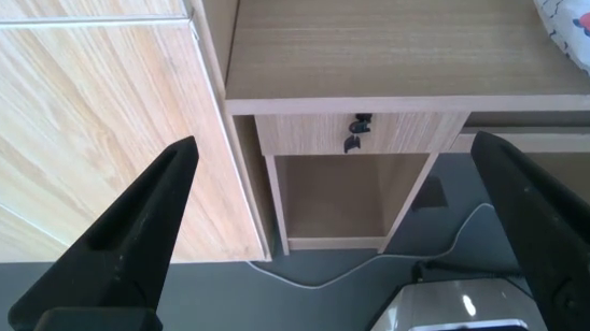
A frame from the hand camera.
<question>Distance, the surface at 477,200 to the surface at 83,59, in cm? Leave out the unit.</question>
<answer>111.9</answer>
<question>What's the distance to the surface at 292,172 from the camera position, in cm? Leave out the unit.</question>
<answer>105.1</answer>
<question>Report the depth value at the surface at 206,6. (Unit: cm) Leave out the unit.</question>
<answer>35.0</answer>
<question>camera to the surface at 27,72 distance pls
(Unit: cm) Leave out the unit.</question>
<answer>38.5</answer>
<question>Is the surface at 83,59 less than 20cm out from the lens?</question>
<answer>No</answer>
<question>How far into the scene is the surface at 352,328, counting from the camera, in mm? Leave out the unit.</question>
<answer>931</answer>
